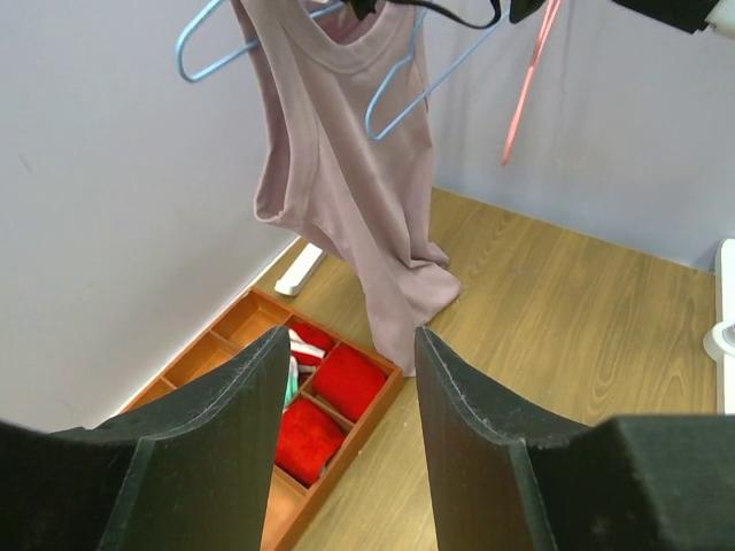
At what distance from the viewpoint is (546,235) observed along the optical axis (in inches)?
28.82

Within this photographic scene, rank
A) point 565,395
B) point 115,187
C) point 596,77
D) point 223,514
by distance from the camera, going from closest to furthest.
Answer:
1. point 223,514
2. point 115,187
3. point 565,395
4. point 596,77

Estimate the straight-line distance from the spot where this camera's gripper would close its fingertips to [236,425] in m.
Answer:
0.06

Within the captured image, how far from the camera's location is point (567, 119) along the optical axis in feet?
2.18

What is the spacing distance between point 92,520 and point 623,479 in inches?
2.14

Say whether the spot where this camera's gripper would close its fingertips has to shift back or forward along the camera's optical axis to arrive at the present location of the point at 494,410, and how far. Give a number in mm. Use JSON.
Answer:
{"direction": "back", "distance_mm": 70}

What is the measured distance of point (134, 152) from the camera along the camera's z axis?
0.50 meters

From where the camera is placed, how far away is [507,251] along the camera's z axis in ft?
2.35

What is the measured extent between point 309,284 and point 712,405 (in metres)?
0.56

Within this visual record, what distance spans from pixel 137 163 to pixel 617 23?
601 millimetres

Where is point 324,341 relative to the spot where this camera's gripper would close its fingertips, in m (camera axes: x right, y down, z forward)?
(-0.054, 0.060, 0.438)

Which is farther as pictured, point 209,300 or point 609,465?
point 209,300

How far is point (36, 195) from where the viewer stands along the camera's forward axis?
0.43 metres

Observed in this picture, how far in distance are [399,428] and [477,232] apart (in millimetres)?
362

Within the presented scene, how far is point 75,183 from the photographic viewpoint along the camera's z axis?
1.490ft

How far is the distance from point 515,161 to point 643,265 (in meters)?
0.26

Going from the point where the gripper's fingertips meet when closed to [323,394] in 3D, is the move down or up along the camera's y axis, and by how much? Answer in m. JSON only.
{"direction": "down", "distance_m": 0.120}

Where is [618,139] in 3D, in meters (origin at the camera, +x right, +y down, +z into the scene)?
(0.359, -0.205, 0.645)

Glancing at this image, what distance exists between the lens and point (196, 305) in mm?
651

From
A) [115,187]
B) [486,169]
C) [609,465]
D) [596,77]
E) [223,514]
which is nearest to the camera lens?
[609,465]

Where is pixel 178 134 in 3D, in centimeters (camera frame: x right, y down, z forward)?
(-22.9, -17.4, 53.3)

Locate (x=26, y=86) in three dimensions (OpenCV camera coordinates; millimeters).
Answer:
(-304, -172, 394)

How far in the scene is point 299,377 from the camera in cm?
57.4

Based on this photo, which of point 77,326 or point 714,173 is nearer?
point 77,326

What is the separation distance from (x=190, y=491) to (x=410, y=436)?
1.650ft

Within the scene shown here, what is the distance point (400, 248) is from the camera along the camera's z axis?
595mm
